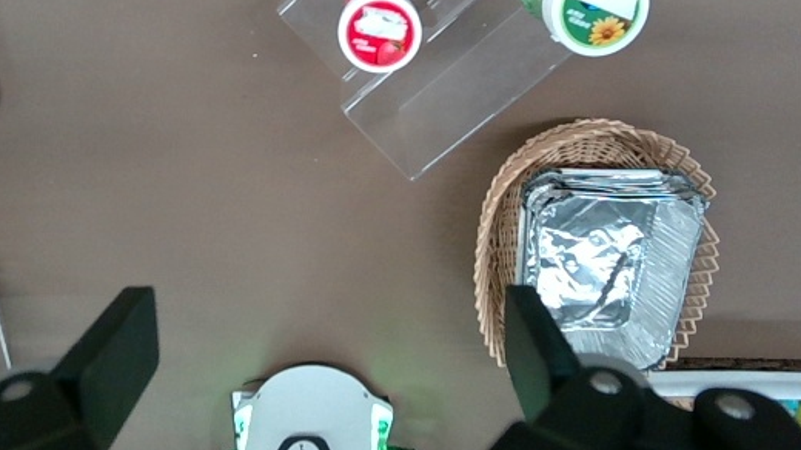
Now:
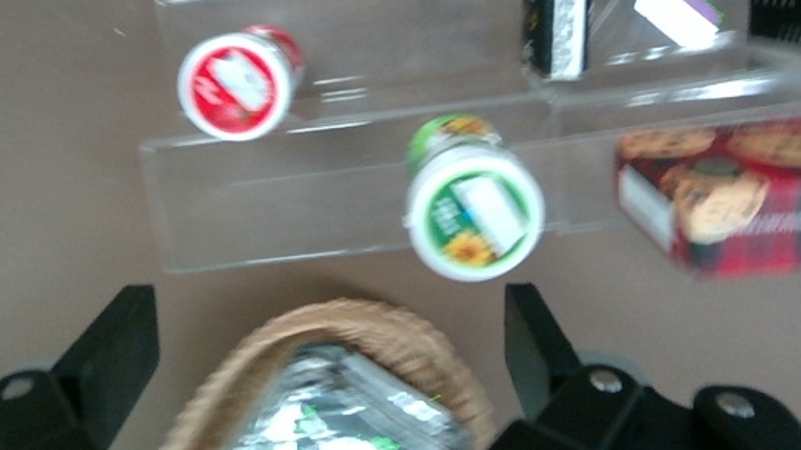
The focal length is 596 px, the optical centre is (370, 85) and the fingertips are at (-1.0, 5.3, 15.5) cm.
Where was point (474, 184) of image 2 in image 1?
out of view
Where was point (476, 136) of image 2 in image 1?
out of view
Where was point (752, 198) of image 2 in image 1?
out of view
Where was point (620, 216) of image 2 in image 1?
out of view
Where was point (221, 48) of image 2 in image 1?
[354, 12]
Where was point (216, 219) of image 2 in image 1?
[419, 126]
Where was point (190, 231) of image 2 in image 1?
[406, 146]
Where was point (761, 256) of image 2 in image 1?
out of view
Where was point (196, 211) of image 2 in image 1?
[401, 130]
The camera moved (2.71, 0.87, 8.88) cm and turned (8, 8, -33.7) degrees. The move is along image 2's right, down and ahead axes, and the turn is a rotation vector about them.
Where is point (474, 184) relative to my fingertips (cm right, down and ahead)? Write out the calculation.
Match in image 1: out of view, so can't triangulate
Depth ≈ 24.6 cm
Right of the camera = (x − centre x) × depth ÷ focal length = (474 − 370) × 24.6 ÷ 596 = 4.3 cm
Down from the camera = (y − centre y) × depth ÷ focal length = (184 − 85) × 24.6 ÷ 596 = 4.1 cm
Offset = (right, down, depth) − fingertips = (4.3, 4.1, 24.6) − (-1.0, 5.3, 15.5) = (5.3, -1.2, 9.1) cm
Would closing now pinch that exact spot? no
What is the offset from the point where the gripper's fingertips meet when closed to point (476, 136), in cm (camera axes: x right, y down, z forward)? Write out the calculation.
Match in image 1: out of view, so can't triangulate
Depth ≈ 29.0 cm
Right of the camera = (x − centre x) × depth ÷ focal length = (476 − 370) × 29.0 ÷ 596 = 5.2 cm
Down from the camera = (y − centre y) × depth ÷ focal length = (136 − 85) × 29.0 ÷ 596 = 2.5 cm
Offset = (right, down, depth) − fingertips = (5.2, 2.5, 29.0) − (-1.0, 5.3, 15.5) = (6.2, -2.8, 13.5) cm
Would closing now pinch that exact spot? no
